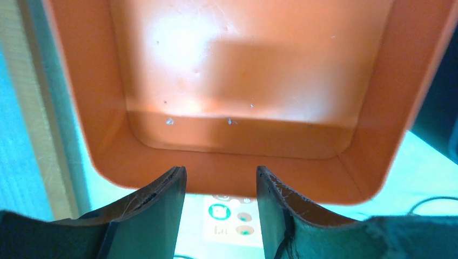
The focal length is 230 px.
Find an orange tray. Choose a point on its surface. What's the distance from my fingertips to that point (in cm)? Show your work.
Where the fingertips would meet: pixel (220, 171), depth ~ 14.8 cm
Orange tray: pixel (224, 86), depth ~ 17.5 cm
Ahead = object depth - fingertip depth = 17.5 - 14.8 = 2.7 cm
Right of the fingertips ~ 0.2 cm
Down from the fingertips ~ -5.9 cm
Distance = sqrt(ahead**2 + right**2 + down**2) = sqrt(2.7**2 + 0.2**2 + (-5.9)**2) = 6.5 cm
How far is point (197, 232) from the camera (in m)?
0.251
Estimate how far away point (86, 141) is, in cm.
13.9
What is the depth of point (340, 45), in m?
0.156
